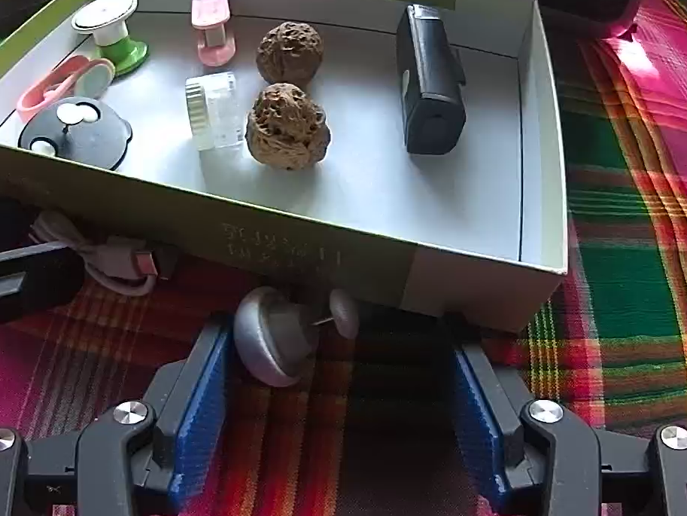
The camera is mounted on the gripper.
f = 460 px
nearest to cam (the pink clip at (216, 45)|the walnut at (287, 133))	The walnut
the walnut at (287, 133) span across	3 cm
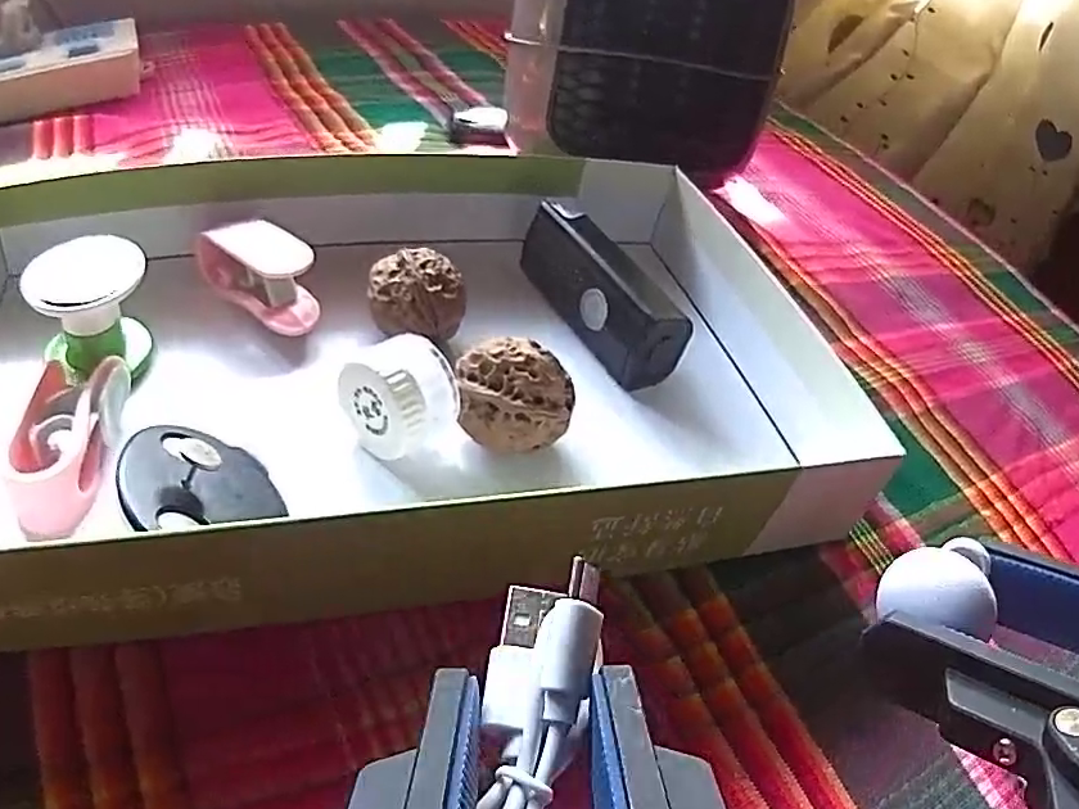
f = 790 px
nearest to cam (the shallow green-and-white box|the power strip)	The shallow green-and-white box
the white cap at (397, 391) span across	3 cm
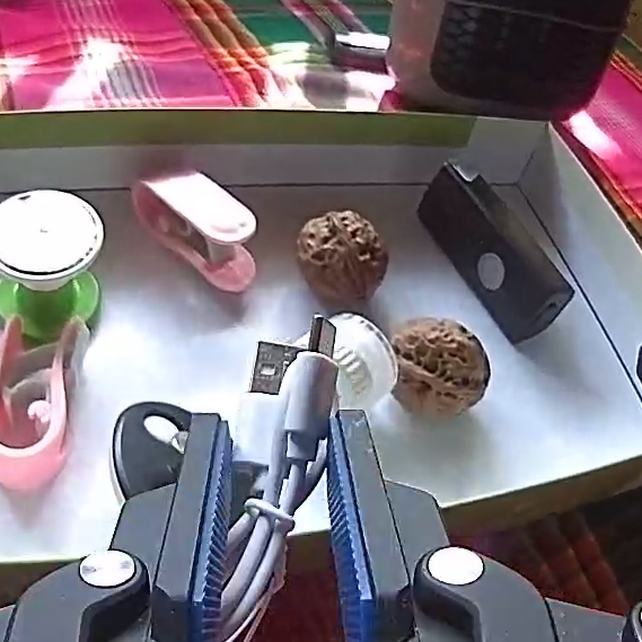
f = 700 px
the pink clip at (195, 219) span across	3 cm
